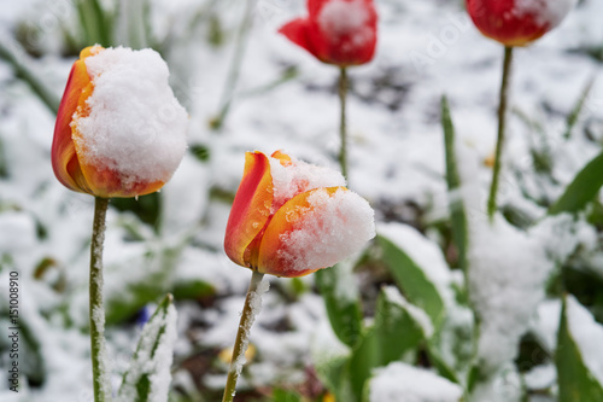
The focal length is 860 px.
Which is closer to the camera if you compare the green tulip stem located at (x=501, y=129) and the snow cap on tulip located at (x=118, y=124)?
The snow cap on tulip.
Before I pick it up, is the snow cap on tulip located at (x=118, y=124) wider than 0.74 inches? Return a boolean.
True
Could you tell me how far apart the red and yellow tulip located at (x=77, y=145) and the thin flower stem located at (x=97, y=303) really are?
2.4 inches.
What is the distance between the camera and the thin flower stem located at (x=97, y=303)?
12.7 inches.
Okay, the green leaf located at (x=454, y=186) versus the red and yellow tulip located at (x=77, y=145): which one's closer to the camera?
The red and yellow tulip.
